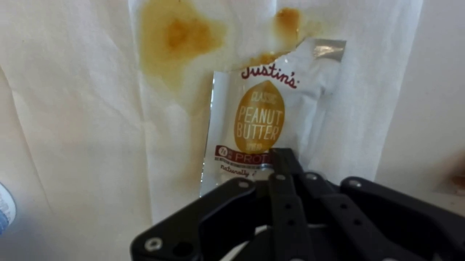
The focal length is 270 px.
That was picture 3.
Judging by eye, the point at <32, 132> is 0.184m from the camera.
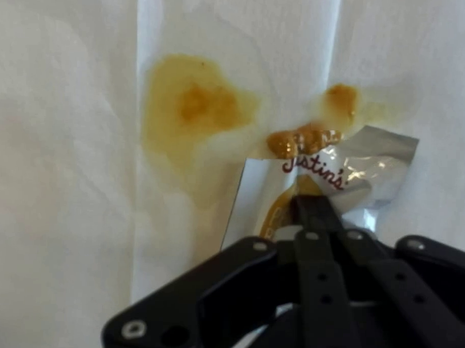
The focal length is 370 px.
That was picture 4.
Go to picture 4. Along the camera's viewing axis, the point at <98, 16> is 0.160m out.
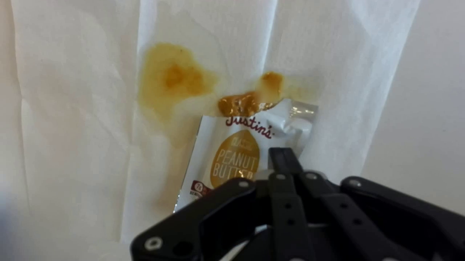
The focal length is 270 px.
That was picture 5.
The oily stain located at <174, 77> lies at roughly 0.179m from the camera.
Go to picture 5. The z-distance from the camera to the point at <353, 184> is 0.120m.
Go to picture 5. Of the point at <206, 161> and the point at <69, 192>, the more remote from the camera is the point at <69, 192>.
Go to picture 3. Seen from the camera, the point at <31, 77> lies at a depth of 0.168m.
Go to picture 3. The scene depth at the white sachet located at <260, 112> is 0.157m.
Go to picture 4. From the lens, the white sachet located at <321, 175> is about 0.162m away.
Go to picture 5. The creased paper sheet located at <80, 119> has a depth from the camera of 0.192m.
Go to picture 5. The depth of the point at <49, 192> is 0.213m.
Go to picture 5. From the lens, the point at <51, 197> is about 0.214m away.
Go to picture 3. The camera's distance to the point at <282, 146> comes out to 0.166m.
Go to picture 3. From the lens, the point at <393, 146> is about 0.189m away.
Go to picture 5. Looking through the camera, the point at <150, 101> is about 0.185m away.
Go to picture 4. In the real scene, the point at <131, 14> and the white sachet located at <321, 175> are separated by 0.106m, point to point.
